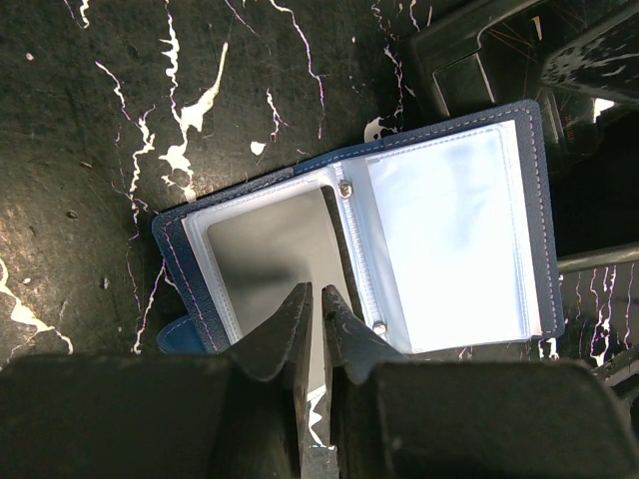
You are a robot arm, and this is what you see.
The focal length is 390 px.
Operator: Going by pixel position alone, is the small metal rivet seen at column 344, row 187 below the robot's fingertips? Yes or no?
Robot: No.
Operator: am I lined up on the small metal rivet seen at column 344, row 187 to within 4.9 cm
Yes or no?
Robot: Yes.
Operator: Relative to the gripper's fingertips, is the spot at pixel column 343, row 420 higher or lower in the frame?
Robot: Lower.
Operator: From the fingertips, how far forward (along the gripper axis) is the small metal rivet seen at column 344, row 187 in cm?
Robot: 3.9
